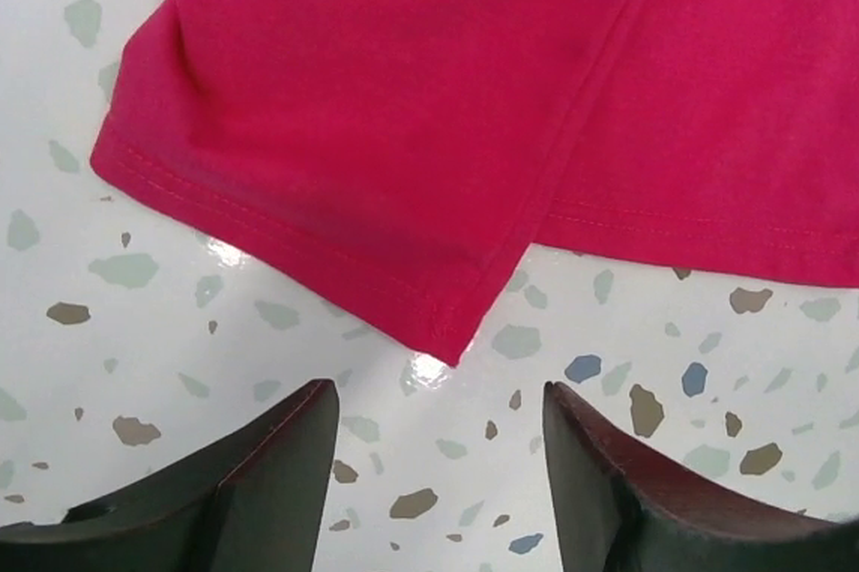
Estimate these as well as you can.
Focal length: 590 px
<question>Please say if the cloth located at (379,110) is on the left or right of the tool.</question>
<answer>Left</answer>
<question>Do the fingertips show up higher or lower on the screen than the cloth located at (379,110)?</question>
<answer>Lower</answer>
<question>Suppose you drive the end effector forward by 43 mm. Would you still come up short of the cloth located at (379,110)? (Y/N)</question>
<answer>Y</answer>
